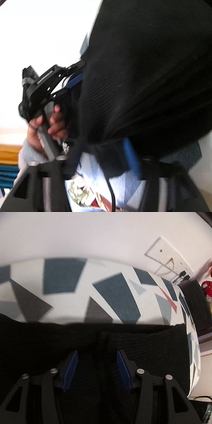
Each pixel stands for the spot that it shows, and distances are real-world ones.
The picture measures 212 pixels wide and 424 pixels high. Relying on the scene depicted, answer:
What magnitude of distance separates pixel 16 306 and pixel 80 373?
15.6cm

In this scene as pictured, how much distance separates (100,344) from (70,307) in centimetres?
8.6

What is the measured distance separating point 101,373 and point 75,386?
1.61 inches

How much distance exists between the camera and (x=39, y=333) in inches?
4.23

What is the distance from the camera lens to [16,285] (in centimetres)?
13.5

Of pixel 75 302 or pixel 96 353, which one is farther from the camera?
pixel 75 302

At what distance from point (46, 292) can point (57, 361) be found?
0.408ft

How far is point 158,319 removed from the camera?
25.5 cm

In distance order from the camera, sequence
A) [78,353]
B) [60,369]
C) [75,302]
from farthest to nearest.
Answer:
[75,302] > [78,353] > [60,369]

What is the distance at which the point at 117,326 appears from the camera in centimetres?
16.6

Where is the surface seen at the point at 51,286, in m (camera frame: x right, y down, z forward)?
(-0.103, -0.064, 0.167)

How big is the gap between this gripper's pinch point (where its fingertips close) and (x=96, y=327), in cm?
3.5

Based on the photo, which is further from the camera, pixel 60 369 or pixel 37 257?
pixel 37 257

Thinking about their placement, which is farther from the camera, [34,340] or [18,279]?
[18,279]

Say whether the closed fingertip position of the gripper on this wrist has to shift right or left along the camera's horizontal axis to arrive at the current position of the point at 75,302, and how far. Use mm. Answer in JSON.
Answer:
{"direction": "left", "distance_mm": 43}

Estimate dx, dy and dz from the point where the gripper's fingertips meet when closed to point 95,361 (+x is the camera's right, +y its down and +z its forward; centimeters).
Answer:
(0.0, 1.7, 0.0)

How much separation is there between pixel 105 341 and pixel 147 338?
0.071 m

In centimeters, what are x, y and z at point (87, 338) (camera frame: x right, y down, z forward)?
(-2.5, 2.8, 13.2)

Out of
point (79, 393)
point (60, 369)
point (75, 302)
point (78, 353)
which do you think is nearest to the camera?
point (60, 369)

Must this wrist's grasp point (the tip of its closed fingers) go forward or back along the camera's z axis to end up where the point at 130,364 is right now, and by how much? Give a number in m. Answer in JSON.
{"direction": "back", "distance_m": 0.044}

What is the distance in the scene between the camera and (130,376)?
0.068 metres

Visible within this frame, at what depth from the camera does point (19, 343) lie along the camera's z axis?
9.1cm

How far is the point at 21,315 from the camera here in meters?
0.124

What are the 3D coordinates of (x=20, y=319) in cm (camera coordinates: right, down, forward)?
(-14.0, 0.1, 12.1)

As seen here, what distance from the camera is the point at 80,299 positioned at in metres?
0.182

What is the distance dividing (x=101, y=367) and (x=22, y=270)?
10.28 inches

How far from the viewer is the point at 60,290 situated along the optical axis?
172 millimetres
